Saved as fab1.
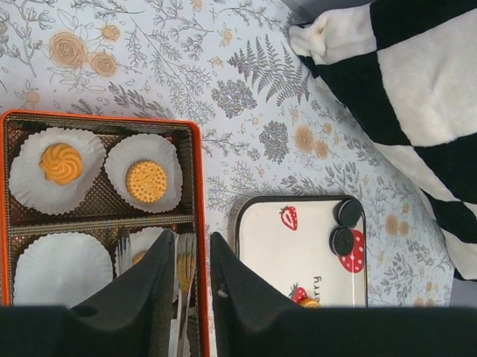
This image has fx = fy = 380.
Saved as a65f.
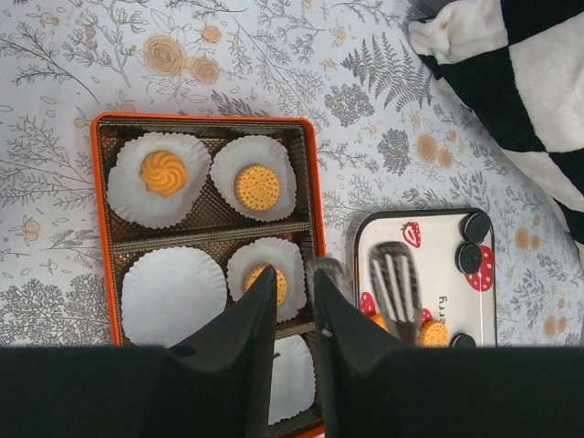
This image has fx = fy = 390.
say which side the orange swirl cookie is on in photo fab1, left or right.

Left.

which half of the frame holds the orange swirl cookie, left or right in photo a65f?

Left.

